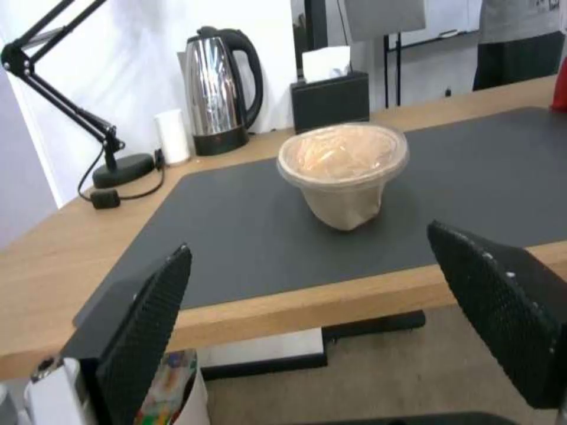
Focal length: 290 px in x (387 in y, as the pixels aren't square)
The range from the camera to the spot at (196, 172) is 64.1 centimeters.
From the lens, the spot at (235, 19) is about 78.5 centimeters away.
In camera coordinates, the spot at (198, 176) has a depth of 61.5 centimeters.
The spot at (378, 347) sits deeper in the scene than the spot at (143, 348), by 120.0 centimeters.
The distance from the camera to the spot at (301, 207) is 41.5 centimeters.
